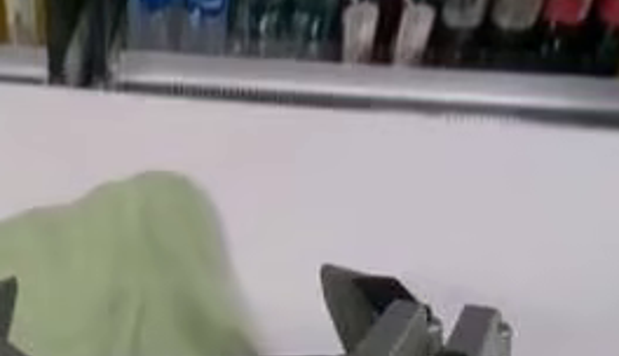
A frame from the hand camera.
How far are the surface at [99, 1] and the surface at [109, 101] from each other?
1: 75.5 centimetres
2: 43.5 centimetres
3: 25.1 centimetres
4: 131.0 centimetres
1
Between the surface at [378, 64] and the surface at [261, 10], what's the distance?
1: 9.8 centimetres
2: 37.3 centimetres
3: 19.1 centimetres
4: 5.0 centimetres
3
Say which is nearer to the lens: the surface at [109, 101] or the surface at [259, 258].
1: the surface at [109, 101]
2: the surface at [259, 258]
2
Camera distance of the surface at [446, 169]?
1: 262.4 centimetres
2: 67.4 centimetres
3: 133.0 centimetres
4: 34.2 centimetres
4
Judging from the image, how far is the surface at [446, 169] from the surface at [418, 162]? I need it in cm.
1.2 centimetres
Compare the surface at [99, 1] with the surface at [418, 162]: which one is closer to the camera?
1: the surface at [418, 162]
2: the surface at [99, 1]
1
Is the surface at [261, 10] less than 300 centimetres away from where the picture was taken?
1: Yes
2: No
1
